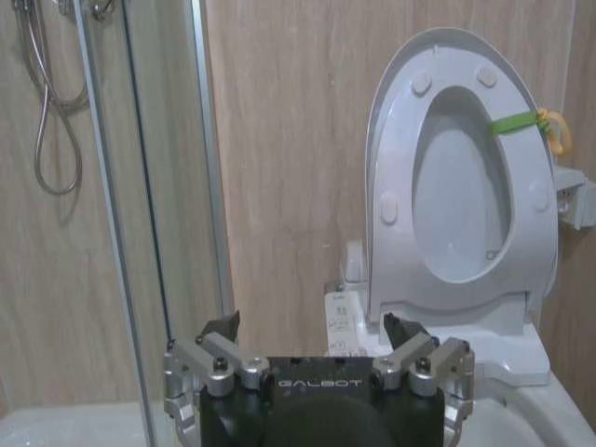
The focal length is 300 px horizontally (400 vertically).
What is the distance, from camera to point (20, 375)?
1.061 m

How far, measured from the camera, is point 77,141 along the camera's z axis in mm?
960

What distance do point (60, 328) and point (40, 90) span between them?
59.3 centimetres

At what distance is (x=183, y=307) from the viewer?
96.5cm

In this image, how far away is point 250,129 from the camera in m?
0.943

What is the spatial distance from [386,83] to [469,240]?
32.7 centimetres

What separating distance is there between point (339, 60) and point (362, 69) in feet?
0.240

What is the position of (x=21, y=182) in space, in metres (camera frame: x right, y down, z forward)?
(-0.905, -0.105, 0.980)

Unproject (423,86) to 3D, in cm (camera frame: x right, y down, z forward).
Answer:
(25.1, -21.3, 61.3)

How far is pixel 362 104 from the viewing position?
0.922m

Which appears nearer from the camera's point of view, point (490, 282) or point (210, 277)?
point (490, 282)

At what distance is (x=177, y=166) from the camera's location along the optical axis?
0.910 meters

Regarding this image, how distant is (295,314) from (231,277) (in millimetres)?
237

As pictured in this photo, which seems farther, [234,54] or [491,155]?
[234,54]

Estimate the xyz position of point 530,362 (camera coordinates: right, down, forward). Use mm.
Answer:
(494, 221, 638)

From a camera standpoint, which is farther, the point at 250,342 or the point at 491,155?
the point at 250,342

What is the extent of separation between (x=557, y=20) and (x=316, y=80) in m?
0.726

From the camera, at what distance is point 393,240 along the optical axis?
60.8 centimetres

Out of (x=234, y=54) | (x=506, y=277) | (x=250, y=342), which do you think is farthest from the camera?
(x=250, y=342)

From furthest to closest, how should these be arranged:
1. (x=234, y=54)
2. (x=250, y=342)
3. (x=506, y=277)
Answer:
(x=250, y=342) → (x=234, y=54) → (x=506, y=277)

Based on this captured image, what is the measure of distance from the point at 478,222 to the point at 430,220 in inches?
4.11

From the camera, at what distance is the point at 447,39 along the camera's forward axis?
2.081 feet

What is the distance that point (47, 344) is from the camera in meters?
1.050
